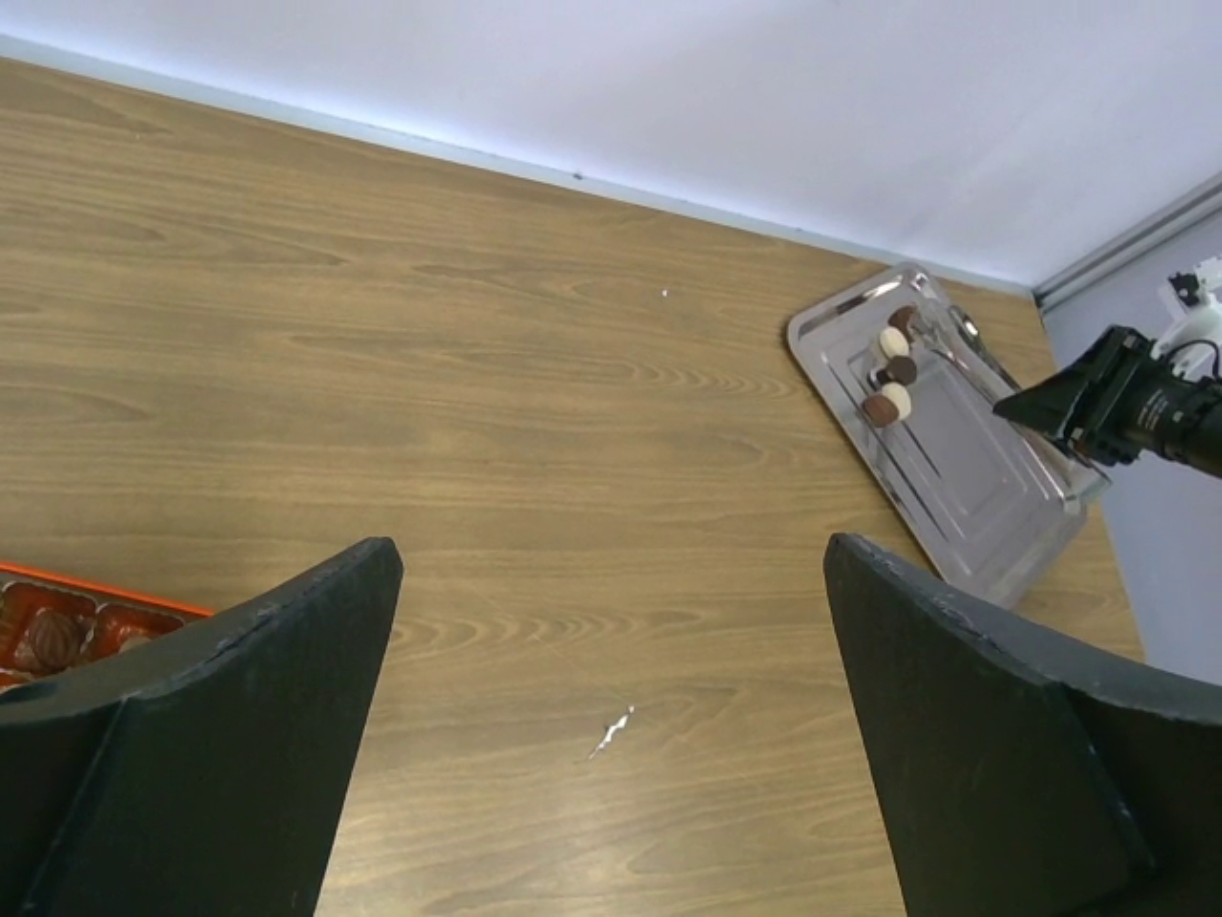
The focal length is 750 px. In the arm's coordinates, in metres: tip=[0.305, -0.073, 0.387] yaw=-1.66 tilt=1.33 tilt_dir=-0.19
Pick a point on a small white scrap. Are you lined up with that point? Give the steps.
Small white scrap: at (621, 721)
Spot straight below the gripper: (383, 720)
Offset right in the picture ≈ 0.164 m
Offset up in the picture ≈ 0.006 m
Picture right, in the arm's axes = (cos(yaw), sin(yaw)) = (cos(-1.66), sin(-1.66)) = (-0.089, -0.996)
Picture up, in the arm's axes = (-sin(yaw), cos(yaw)) = (0.996, -0.089)
Move = offset right * picture right + offset up * picture up = 0.164 * (-0.089, -0.996) + 0.006 * (0.996, -0.089) = (-0.009, -0.164) m
Target = tip + move = (0.305, -0.073) + (-0.009, -0.164) = (0.296, -0.237) m
Length of the move = sqrt((-0.009)^2 + (-0.164)^2) = 0.164 m
Lined up (within 0.02 m)? 0.164 >= 0.02, so no
